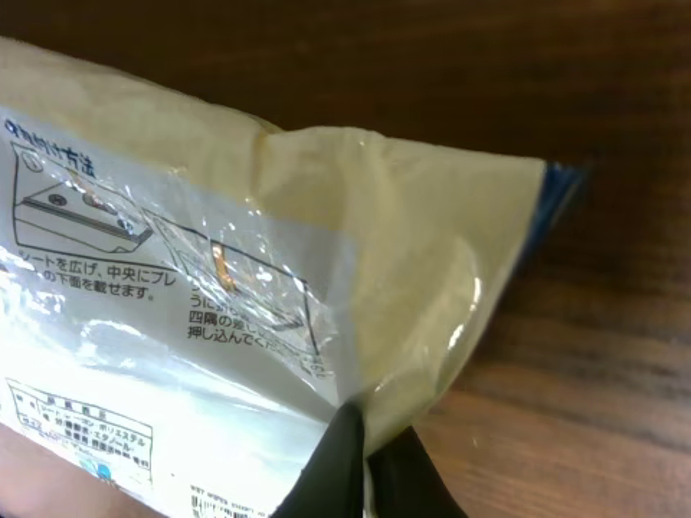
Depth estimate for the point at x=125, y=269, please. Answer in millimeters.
107 mm
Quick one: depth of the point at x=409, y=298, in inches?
3.0 in
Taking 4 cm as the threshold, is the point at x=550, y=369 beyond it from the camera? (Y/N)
Y
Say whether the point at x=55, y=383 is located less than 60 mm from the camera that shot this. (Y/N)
N
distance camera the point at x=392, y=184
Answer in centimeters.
7.1 cm
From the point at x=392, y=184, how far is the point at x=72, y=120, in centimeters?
6.8 cm
